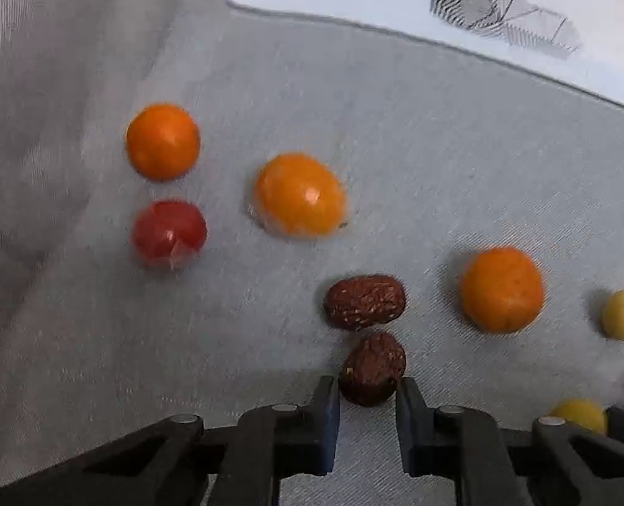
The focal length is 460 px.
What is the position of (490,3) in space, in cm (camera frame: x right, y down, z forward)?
(13.0, -19.5, 29.8)

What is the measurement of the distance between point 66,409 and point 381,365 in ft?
0.45

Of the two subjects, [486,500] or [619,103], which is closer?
[486,500]

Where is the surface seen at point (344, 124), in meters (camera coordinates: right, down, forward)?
(0.017, -0.070, 0.246)

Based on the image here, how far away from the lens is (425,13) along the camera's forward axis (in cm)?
29.5

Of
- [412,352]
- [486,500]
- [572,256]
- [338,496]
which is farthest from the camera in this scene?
[572,256]

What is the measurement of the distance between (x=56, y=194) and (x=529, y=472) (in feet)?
0.70

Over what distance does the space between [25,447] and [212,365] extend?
0.10 m

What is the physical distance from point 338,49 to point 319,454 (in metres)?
0.25

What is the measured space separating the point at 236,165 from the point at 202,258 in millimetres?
53

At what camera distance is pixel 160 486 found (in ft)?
0.23

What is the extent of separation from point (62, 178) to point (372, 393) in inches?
6.67

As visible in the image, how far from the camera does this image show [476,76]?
0.899ft

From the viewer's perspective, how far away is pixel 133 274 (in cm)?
20.3

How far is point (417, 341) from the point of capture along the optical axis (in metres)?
0.20

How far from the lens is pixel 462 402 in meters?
0.19

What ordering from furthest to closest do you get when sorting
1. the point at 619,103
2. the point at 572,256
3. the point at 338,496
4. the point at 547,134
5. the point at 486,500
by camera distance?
the point at 619,103
the point at 547,134
the point at 572,256
the point at 338,496
the point at 486,500

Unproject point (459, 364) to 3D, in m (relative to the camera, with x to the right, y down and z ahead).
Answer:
(0.065, 0.050, 0.194)

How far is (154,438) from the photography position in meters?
0.09

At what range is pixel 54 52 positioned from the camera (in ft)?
0.53

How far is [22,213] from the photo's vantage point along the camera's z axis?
172 millimetres

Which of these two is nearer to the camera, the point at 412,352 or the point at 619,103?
the point at 412,352

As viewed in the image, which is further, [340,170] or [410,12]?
[410,12]
